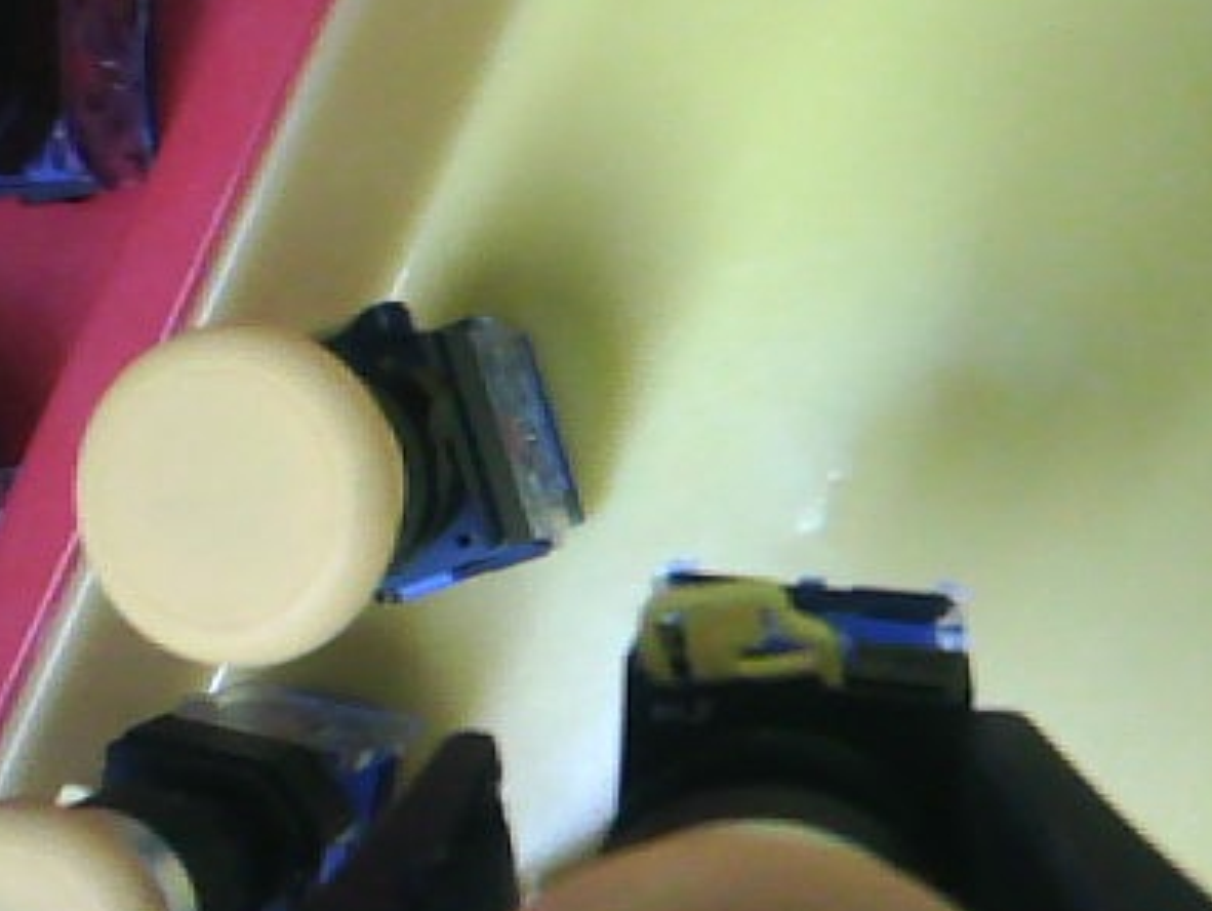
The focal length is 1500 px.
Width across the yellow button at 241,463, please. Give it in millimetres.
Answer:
35
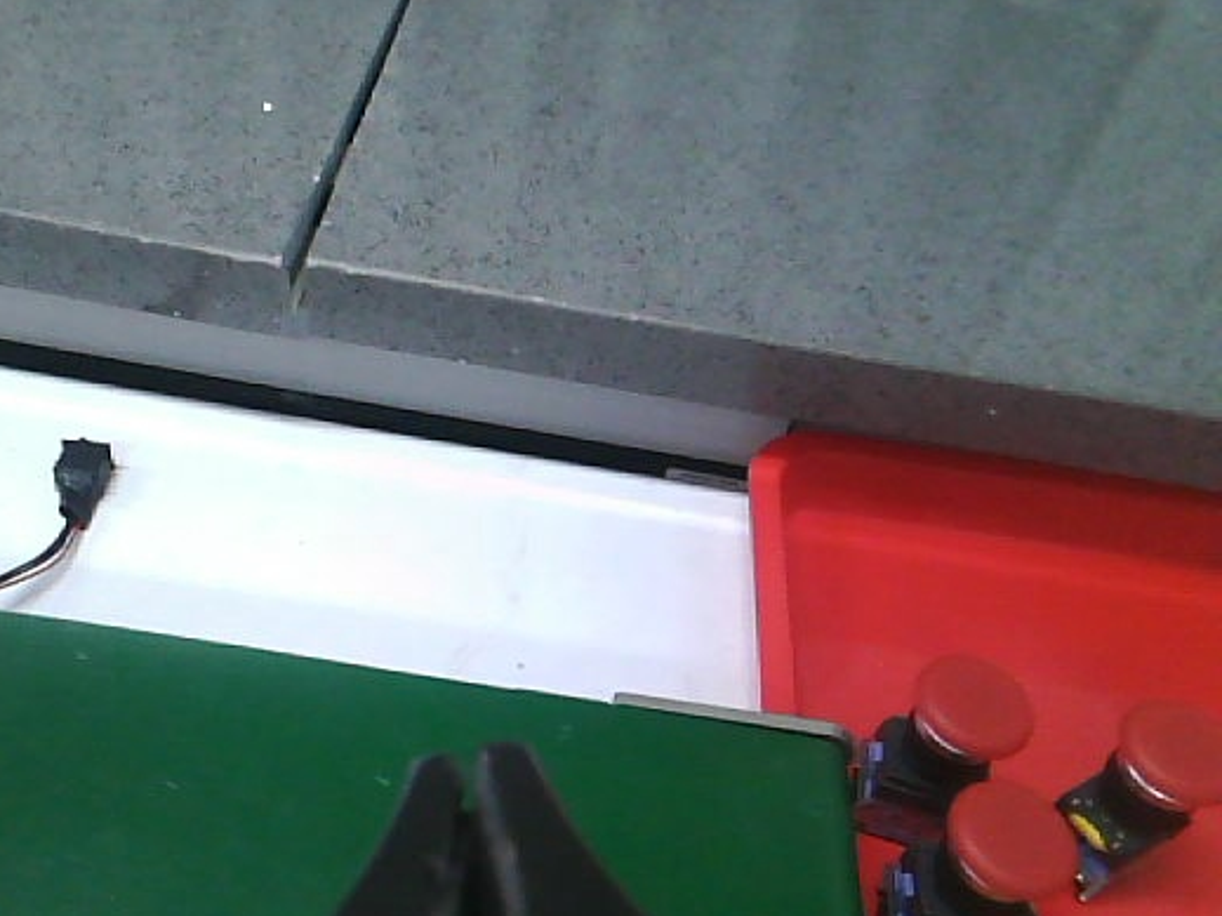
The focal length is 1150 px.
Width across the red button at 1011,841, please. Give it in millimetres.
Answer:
34
